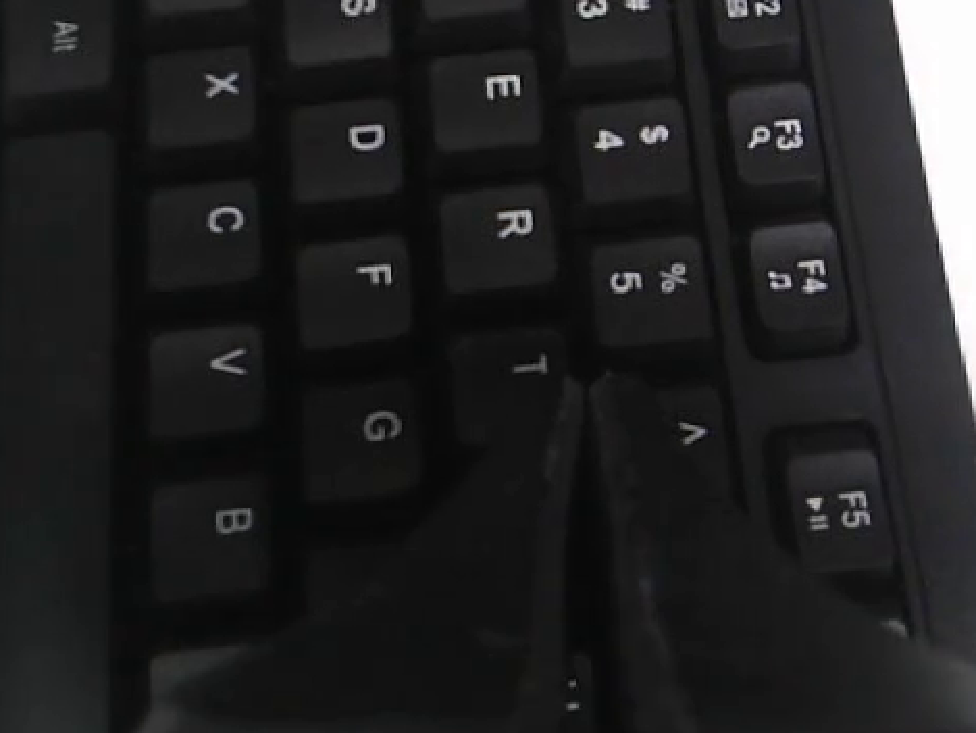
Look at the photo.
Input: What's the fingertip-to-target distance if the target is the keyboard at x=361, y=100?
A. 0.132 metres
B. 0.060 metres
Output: B. 0.060 metres
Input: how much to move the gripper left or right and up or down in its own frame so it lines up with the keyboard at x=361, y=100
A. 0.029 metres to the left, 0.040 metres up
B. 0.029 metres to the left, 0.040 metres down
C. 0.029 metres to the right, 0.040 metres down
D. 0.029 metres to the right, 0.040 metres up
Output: A. 0.029 metres to the left, 0.040 metres up
